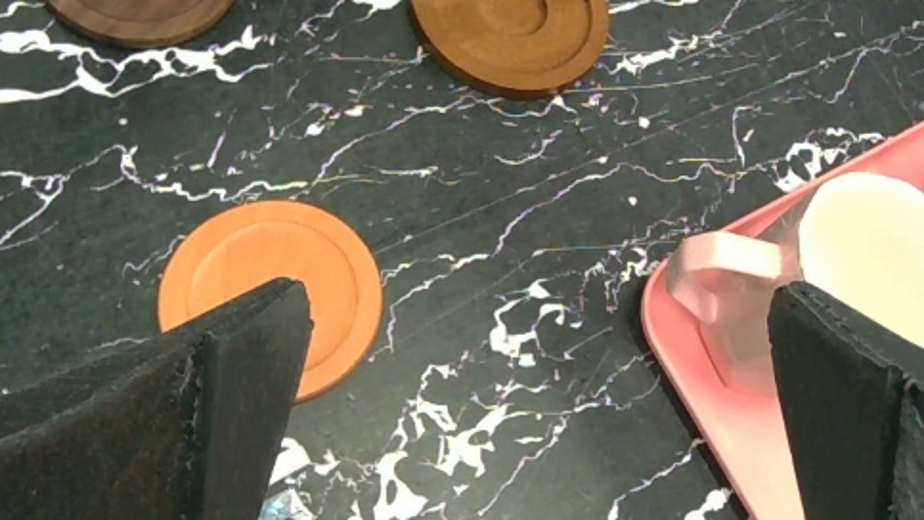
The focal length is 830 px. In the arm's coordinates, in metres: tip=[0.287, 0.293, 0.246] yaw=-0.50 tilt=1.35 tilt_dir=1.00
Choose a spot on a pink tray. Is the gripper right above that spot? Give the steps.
Pink tray: pixel (735, 415)
Where the gripper would land: (390, 480)
Error right in the picture ≈ 0.159 m
Error up in the picture ≈ 0.034 m
Picture right, in the arm's axes = (cos(yaw), sin(yaw)) = (cos(-0.50), sin(-0.50)) = (0.878, -0.479)
Picture up, in the arm's axes = (-sin(yaw), cos(yaw)) = (0.479, 0.878)
Move = error right × picture right + error up × picture up = 0.159 × (0.878, -0.479) + 0.034 × (0.479, 0.878) = (0.156, -0.046) m
Goal = tip + move = (0.287, 0.293) + (0.156, -0.046) = (0.443, 0.247) m
Distance to move = √(0.156² + (-0.046)²) = 0.163 m
Lined up (within 0.02 m)? 0.163 ≥ 0.02, so no
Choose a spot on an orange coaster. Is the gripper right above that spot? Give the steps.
Orange coaster: pixel (268, 239)
Where the gripper would land: (390, 480)
Error right in the picture ≈ -0.062 m
Error up in the picture ≈ 0.096 m
Picture right, in the arm's axes = (cos(yaw), sin(yaw)) = (cos(-0.50), sin(-0.50)) = (0.878, -0.479)
Picture up, in the arm's axes = (-sin(yaw), cos(yaw)) = (0.479, 0.878)
Move = error right × picture right + error up × picture up = -0.062 × (0.878, -0.479) + 0.096 × (0.479, 0.878) = (-0.008, 0.114) m
Goal = tip + move = (0.287, 0.293) + (-0.008, 0.114) = (0.279, 0.407) m
Distance to move = √((-0.008)² + 0.114²) = 0.114 m
Lined up (within 0.02 m)? 0.114 ≥ 0.02, so no
